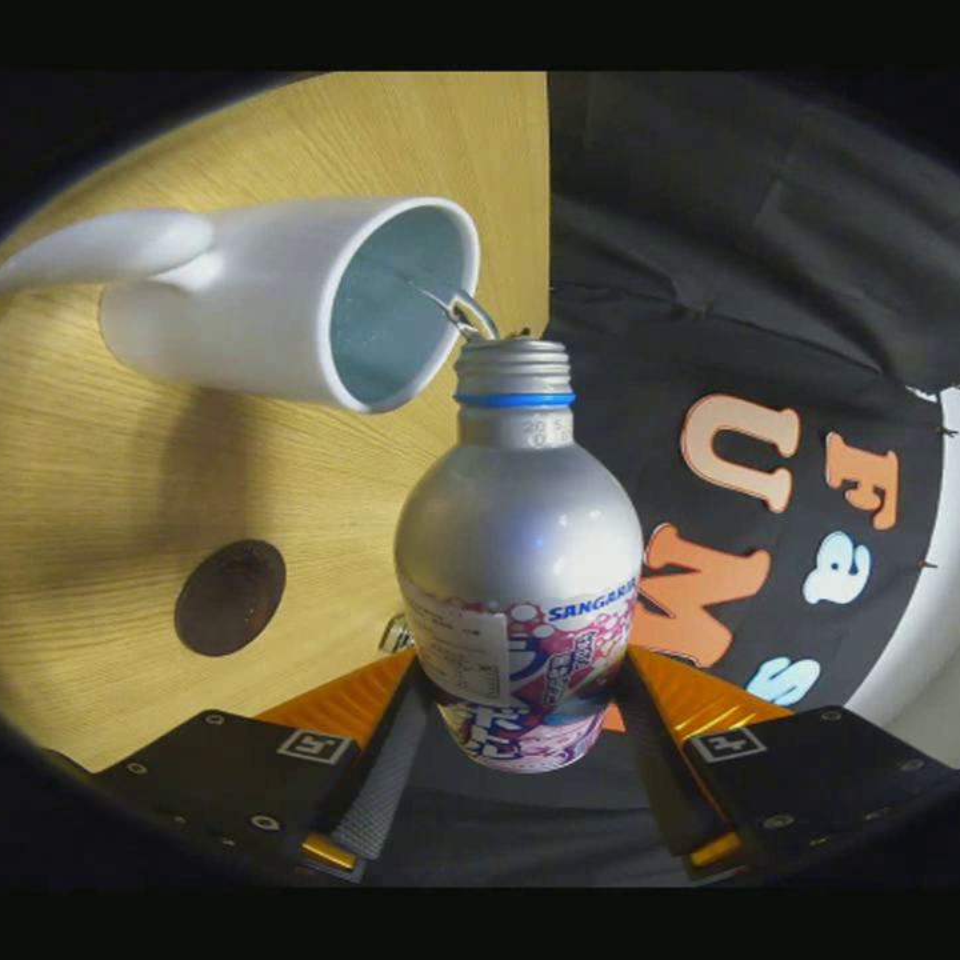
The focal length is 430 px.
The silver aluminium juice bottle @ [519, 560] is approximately 6.2 cm in width.
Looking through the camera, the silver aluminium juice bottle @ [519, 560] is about 9.2 cm away.
